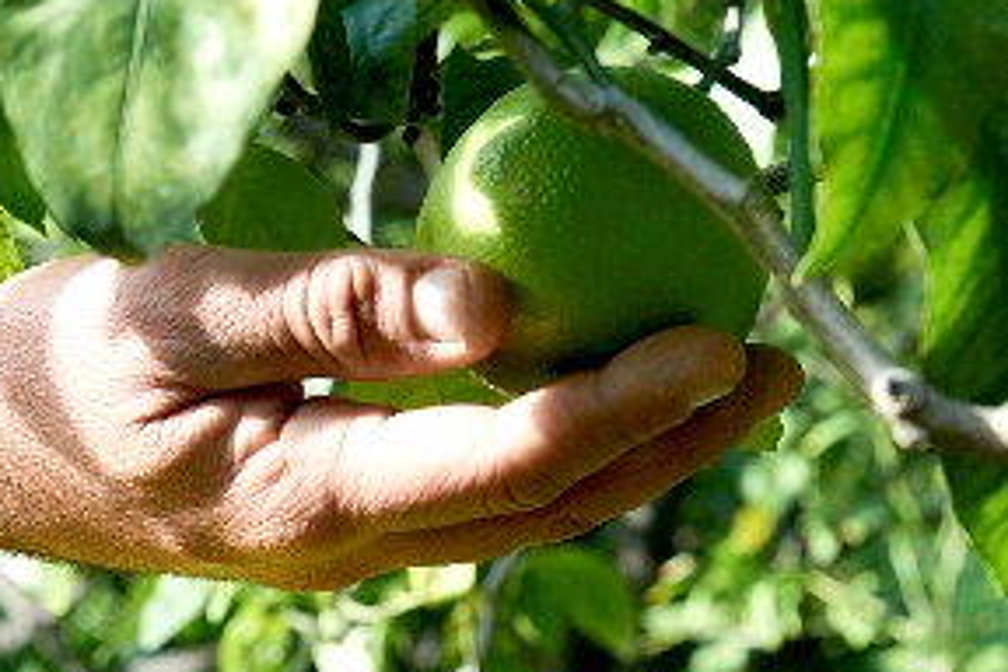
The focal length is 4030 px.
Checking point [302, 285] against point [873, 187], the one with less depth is point [873, 187].
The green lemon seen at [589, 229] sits 79 centimetres from the camera.
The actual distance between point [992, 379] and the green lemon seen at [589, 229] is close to 9 centimetres.
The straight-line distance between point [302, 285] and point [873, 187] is 14 centimetres.
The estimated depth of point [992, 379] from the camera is 74 centimetres.
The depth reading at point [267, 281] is 80 centimetres.
